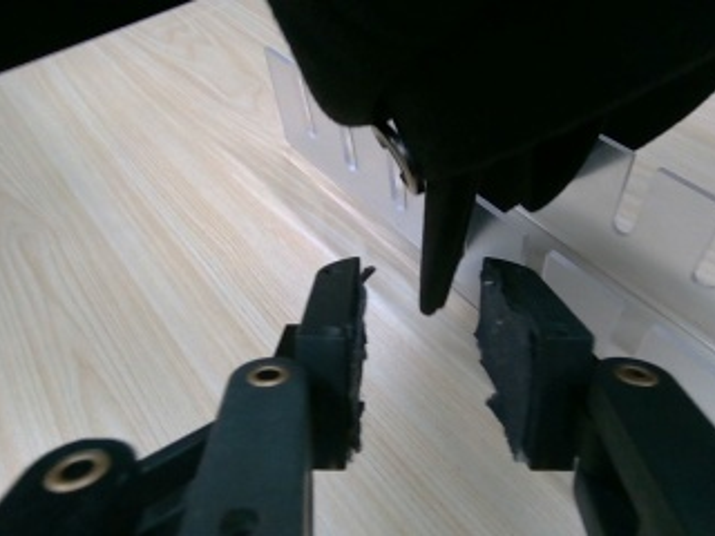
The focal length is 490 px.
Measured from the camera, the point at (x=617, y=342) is 16 centimeters away.
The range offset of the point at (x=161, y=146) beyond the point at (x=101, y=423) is 12 centimeters.
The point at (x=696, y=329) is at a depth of 20 centimeters.
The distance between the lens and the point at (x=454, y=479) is 18 centimeters.
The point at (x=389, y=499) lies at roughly 18 centimeters from the camera.
